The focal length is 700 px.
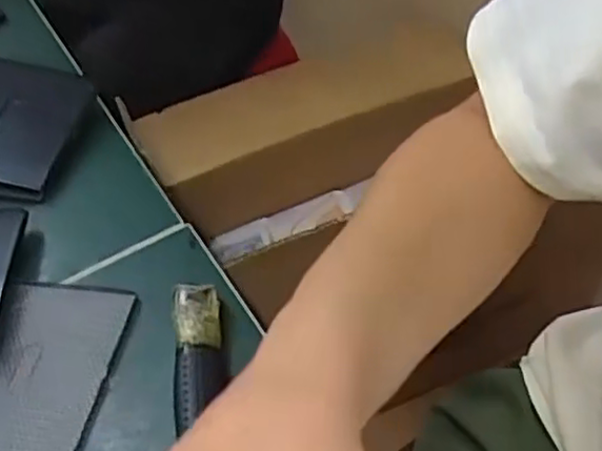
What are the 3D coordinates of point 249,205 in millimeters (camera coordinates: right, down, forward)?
(-71, -28, 986)

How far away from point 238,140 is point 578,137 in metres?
0.803

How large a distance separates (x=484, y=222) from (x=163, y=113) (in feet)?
2.356

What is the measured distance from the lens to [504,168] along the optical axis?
0.363m

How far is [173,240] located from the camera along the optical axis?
1.499 ft

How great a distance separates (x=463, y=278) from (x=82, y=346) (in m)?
0.222

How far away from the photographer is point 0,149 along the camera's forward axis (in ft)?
1.644

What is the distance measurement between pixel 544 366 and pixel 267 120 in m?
0.678

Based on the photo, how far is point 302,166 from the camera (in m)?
0.983

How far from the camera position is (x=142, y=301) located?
0.426 m

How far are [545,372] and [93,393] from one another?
0.996 feet

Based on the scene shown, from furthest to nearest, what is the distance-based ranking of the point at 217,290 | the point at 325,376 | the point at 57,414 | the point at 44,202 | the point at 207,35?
the point at 207,35
the point at 44,202
the point at 217,290
the point at 57,414
the point at 325,376

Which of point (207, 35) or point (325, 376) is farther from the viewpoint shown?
point (207, 35)

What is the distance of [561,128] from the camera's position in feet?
1.067

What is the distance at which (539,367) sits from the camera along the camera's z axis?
19.70 inches

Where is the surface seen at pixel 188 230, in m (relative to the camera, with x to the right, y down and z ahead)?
(-0.073, 0.003, 0.461)

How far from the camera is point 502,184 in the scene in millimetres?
361

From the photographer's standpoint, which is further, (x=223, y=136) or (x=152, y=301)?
(x=223, y=136)

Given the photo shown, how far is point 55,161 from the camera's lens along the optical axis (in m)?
0.494

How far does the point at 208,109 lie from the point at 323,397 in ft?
2.799

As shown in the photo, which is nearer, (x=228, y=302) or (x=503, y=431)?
(x=228, y=302)

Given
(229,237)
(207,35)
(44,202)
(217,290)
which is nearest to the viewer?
(217,290)

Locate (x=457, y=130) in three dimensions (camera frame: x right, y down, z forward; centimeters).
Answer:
(8.0, -4.8, 35.6)
